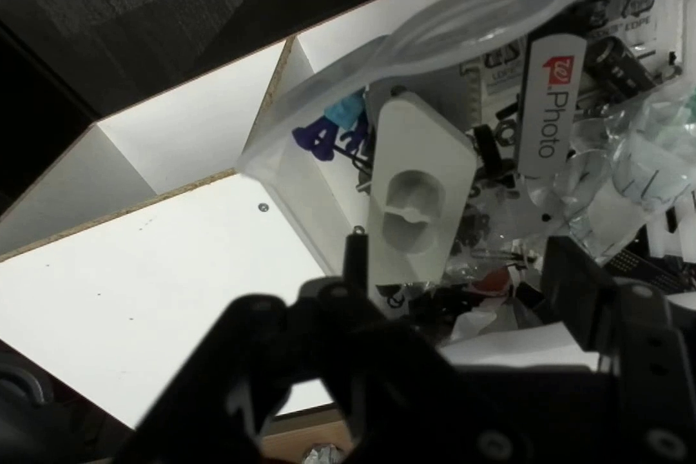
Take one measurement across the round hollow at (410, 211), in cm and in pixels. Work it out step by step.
True size ≈ 2.0 cm
Edges: (388, 208), (439, 215)
Size in pixels = √((439 - 388)² + (215 - 208)²) = 51 px
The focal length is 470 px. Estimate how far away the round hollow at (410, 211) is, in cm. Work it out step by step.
Depth = focal length × true size / size in pixels = 470 × 2.0 / 51 = 18.4 cm
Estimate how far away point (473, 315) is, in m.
0.215
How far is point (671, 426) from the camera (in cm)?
7.1
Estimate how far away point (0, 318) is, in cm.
42.2
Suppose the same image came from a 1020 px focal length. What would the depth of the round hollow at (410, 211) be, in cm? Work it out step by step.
Depth = focal length × true size / size in pixels = 1020 × 2.0 / 51 = 40.0 cm
